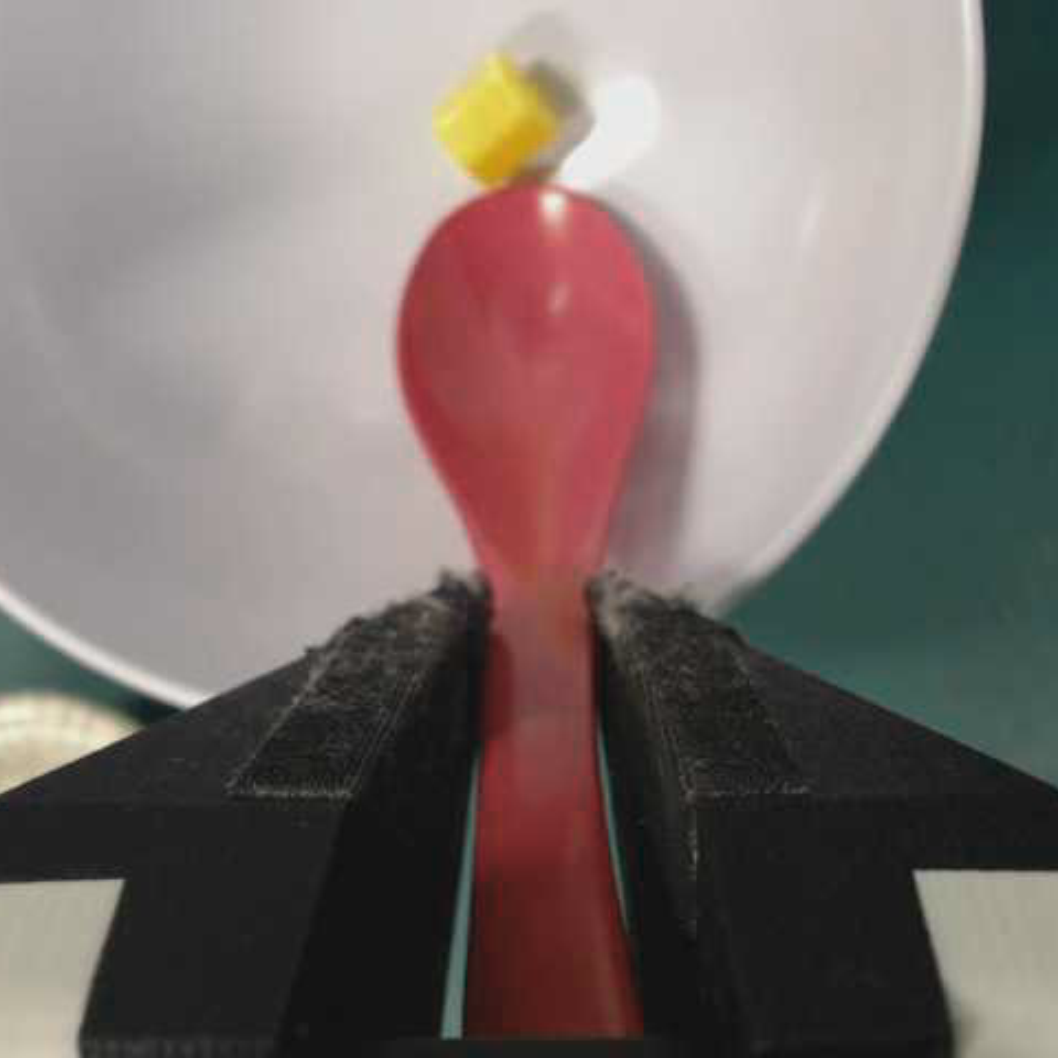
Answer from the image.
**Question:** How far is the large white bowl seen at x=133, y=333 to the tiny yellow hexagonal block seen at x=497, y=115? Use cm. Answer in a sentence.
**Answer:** The tiny yellow hexagonal block seen at x=497, y=115 lies at a distance from the large white bowl seen at x=133, y=333 of about 6.4 cm.

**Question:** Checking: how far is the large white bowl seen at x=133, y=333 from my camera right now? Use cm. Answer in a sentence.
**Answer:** The large white bowl seen at x=133, y=333 appears at a camera distance of 21.8 cm.

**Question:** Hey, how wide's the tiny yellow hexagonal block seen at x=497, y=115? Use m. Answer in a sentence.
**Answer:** From the image, the width of the tiny yellow hexagonal block seen at x=497, y=115 is estimated at 0.015 m.

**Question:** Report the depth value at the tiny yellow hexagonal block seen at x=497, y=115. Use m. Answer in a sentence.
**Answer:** The tiny yellow hexagonal block seen at x=497, y=115 appears at a camera distance of 0.209 m.

